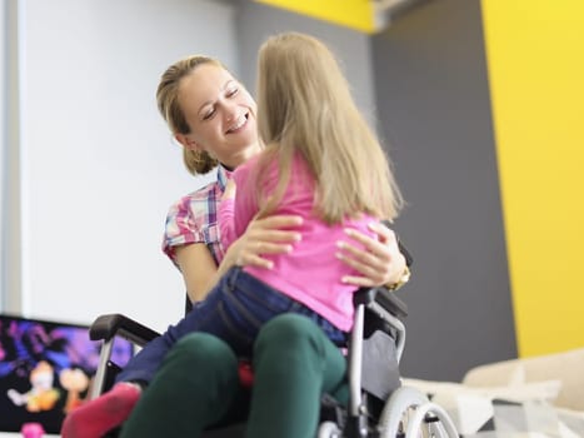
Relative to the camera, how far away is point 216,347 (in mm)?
1312

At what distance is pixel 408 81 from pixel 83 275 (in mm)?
1778

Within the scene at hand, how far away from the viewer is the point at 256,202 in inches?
60.7

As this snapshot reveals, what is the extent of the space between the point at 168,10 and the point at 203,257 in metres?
2.91

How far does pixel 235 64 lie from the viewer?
4.71 metres

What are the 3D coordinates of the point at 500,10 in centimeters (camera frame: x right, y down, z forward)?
(90, -90, 417)

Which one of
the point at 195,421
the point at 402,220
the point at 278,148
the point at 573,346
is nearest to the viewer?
the point at 195,421

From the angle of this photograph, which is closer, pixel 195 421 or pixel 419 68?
pixel 195 421

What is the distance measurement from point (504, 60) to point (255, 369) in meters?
3.11

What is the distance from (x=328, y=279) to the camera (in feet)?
4.72

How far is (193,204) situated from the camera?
193 cm

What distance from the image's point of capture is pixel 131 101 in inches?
166

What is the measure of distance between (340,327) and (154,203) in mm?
2815

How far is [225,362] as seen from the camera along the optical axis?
4.29 feet

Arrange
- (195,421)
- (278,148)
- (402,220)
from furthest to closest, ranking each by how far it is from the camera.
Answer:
(402,220) > (278,148) > (195,421)

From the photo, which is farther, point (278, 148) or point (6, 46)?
point (6, 46)

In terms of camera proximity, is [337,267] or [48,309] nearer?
[337,267]

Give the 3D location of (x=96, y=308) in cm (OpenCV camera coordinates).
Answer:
(-79, 36, 387)

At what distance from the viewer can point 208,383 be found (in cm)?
128

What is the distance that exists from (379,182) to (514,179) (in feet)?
8.53

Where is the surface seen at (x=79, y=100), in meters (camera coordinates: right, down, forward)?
(-0.90, -0.50, 4.04)

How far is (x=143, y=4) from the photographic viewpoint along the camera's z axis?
440cm

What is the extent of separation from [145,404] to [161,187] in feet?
9.79
